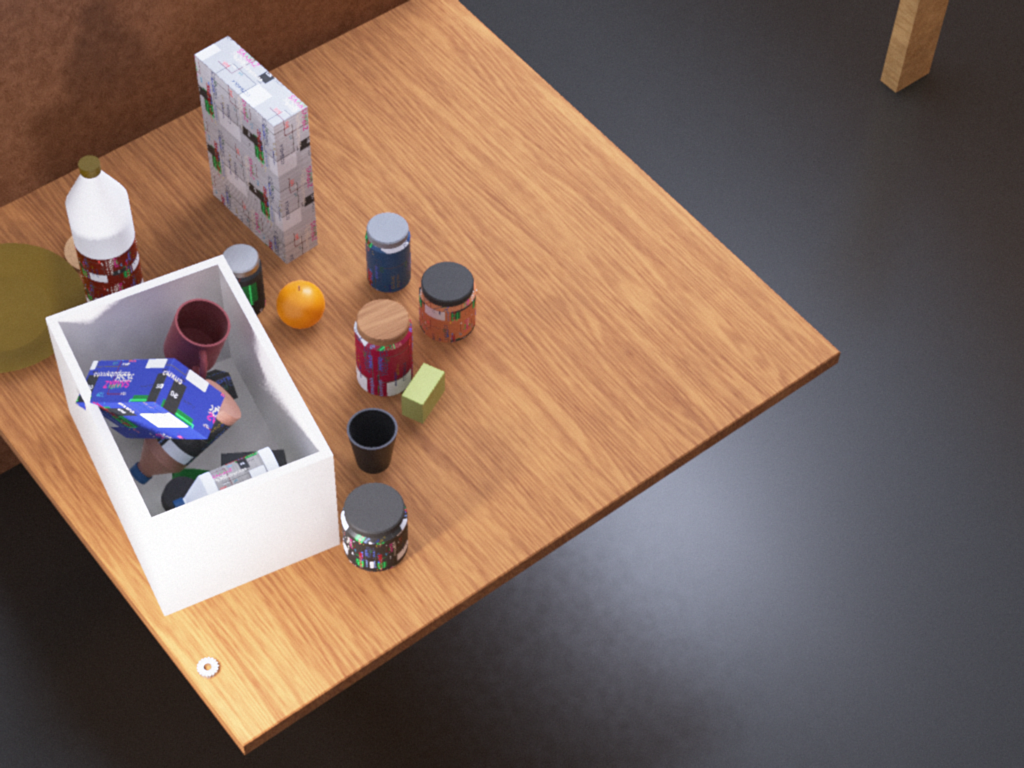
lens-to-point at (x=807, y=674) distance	3.4 meters.
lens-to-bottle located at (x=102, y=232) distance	2.8 meters.
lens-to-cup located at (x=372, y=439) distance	2.9 meters.
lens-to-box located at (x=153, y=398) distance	2.6 meters.
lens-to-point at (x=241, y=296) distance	2.8 meters.
